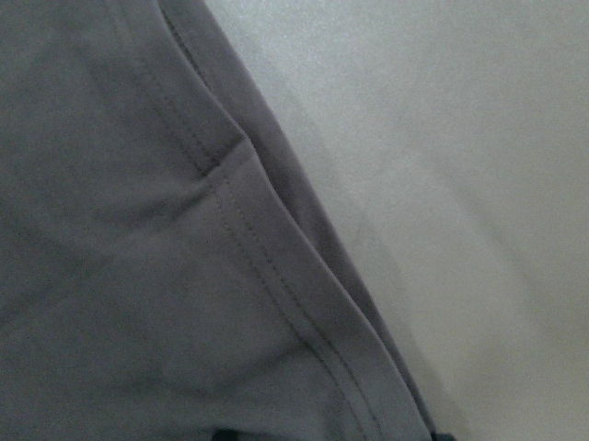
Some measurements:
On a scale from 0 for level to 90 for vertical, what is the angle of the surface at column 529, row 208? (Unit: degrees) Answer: 0
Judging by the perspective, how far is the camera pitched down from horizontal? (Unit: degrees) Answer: 84
